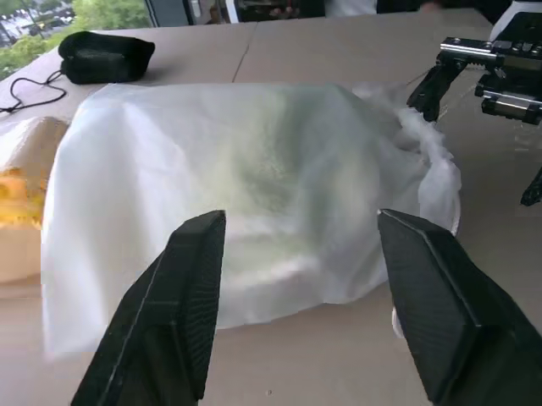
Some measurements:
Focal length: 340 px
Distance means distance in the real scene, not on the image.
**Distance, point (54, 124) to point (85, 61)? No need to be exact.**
9 in

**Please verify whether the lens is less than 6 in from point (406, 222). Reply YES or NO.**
YES

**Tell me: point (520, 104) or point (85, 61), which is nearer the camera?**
point (520, 104)

